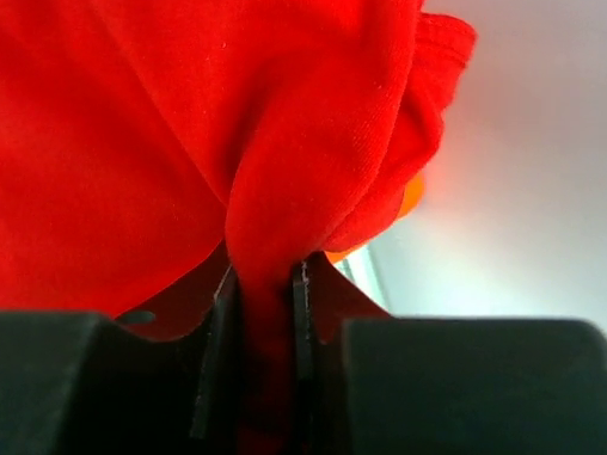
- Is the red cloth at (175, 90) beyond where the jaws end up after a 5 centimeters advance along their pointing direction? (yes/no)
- No.
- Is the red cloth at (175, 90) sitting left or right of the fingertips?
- Left.
